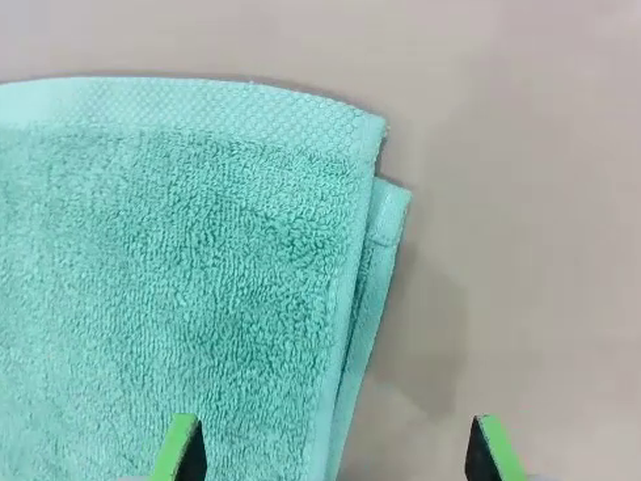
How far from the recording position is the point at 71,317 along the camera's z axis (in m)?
0.16

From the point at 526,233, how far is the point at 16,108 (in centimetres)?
19.2

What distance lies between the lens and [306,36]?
5.52 inches

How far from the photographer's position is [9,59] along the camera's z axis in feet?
0.50

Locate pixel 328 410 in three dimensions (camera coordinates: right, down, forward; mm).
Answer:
(2, 58, 155)

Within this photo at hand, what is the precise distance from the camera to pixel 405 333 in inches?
5.93

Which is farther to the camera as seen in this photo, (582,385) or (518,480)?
(582,385)

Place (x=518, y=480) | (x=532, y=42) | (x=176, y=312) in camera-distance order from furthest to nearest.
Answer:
(x=176, y=312), (x=532, y=42), (x=518, y=480)

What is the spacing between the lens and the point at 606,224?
138 mm

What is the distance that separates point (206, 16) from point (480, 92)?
0.09m

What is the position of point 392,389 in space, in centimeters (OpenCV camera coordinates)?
(2.4, 5.1, 15.4)

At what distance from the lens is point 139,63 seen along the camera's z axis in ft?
0.48

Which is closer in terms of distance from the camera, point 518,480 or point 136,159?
point 518,480

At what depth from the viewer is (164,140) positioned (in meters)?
0.15

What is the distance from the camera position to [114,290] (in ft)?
0.52

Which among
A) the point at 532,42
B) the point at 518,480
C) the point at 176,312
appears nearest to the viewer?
the point at 518,480

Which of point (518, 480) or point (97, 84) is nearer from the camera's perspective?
point (518, 480)

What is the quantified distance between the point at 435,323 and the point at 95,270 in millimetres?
121

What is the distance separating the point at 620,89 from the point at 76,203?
7.60 inches

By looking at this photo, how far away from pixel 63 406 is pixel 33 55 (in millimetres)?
142

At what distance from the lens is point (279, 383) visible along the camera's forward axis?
0.16 metres

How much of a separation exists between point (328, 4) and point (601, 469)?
0.20m

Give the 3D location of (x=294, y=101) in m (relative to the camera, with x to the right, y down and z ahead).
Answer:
(-0.008, -0.043, 0.142)
